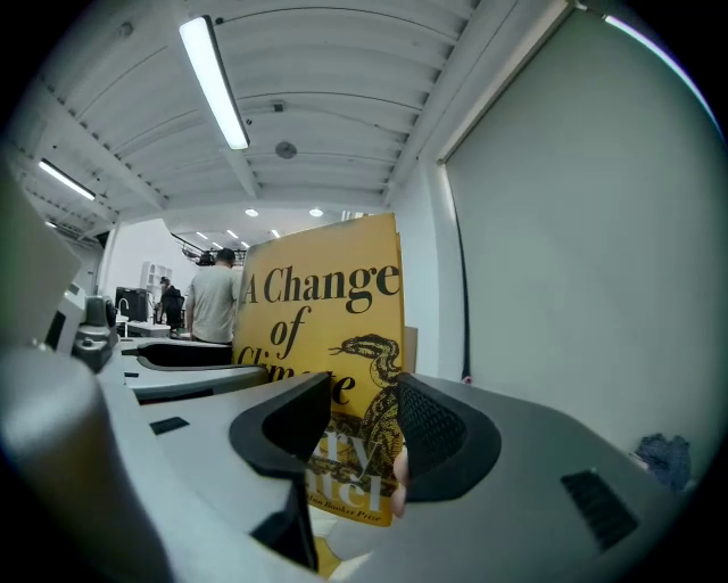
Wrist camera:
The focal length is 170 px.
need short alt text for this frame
Gripper facing a yellow book indoors

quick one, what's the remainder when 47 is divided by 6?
The remainder is 5, since 6 times 7 is 42.

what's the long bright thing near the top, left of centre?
A ceiling light

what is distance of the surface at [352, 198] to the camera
2293 millimeters.

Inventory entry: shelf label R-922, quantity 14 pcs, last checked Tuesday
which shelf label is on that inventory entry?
The shelf label on the entry is R-922.

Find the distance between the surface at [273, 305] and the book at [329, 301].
48 millimeters.

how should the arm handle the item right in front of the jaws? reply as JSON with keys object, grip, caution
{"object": "book", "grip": "pinch both covers together with light, even force", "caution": "keep it closed, don't bend the cover, and wait for the person's fingers to clear"}

